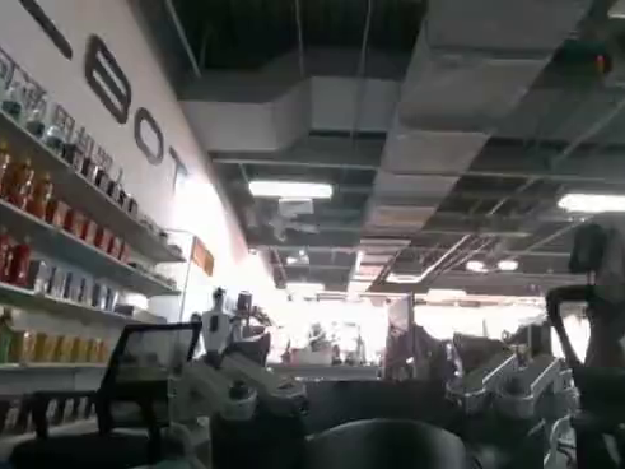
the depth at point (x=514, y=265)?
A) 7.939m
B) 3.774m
B
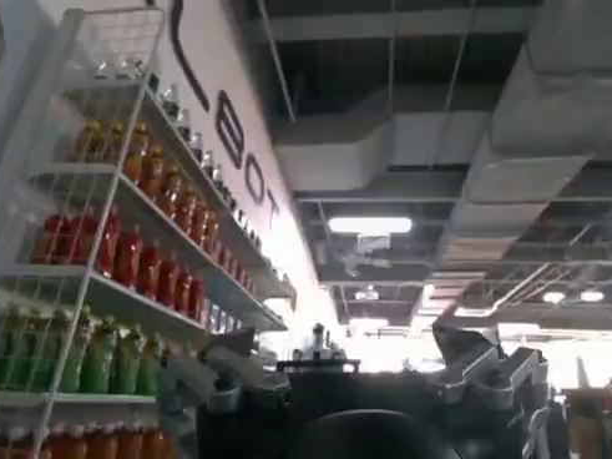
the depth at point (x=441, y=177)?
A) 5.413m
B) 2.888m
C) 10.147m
B
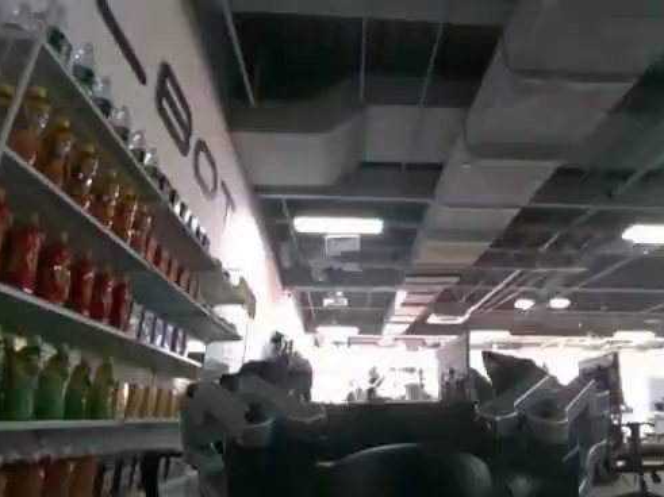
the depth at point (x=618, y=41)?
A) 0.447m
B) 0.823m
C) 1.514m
C
